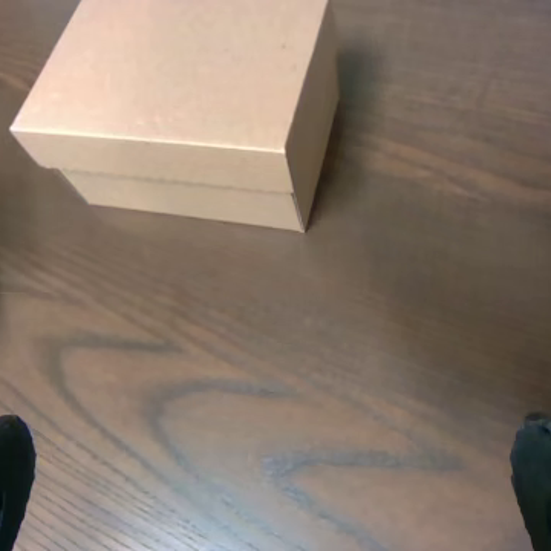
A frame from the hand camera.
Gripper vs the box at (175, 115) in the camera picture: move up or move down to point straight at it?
Up
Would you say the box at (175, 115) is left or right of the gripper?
Left
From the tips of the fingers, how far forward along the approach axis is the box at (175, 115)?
24.2 cm
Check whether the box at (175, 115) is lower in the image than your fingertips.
No
